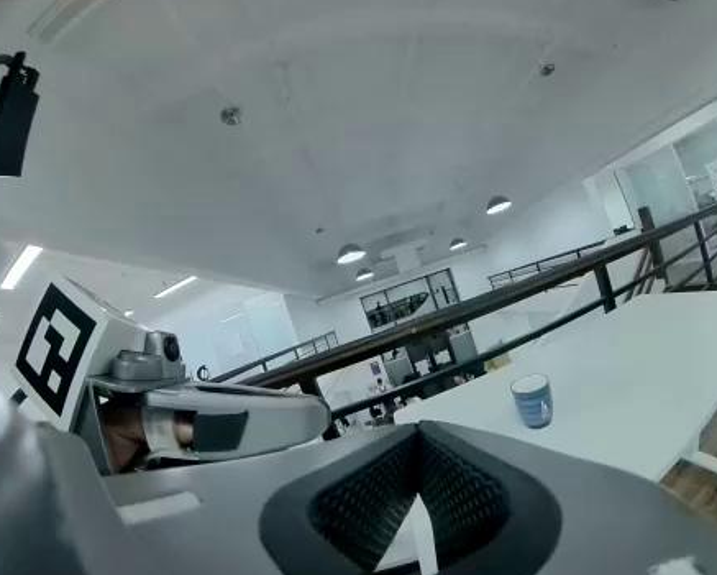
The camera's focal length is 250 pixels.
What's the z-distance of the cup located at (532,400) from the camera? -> 352 mm, roughly.
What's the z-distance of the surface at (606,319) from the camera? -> 638 mm, roughly.
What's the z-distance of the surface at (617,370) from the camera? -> 359 mm, roughly.
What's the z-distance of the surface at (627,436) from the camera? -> 203 mm, roughly.
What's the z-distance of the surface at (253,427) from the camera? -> 110 mm, roughly.
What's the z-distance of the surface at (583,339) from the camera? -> 604 mm, roughly.
